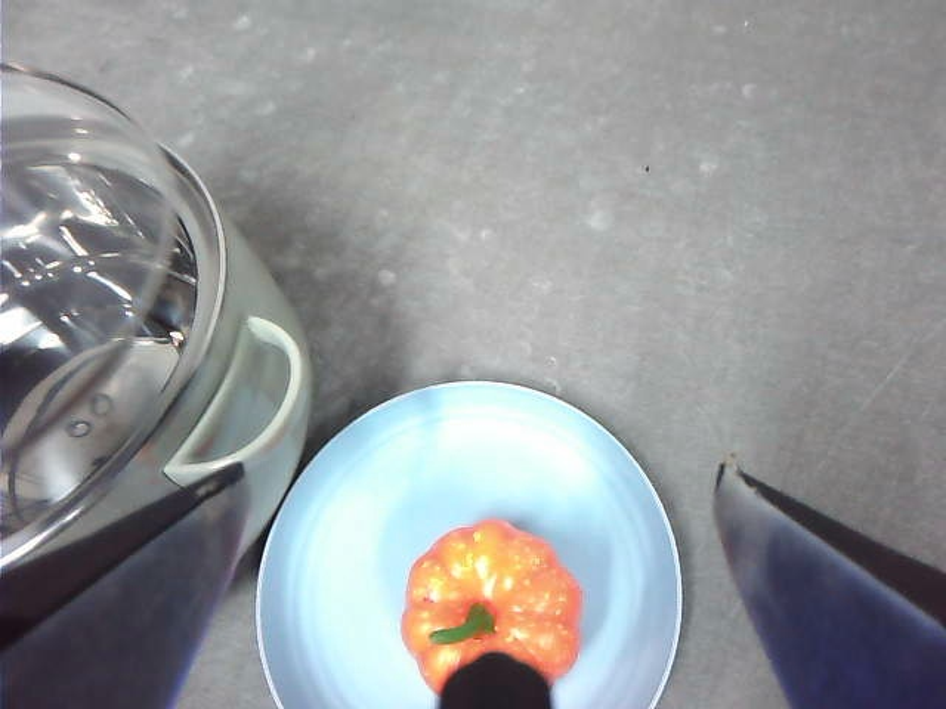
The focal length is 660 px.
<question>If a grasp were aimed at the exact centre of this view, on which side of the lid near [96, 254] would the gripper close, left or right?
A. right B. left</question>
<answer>A. right</answer>
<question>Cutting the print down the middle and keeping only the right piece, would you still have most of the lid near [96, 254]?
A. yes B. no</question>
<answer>B. no</answer>
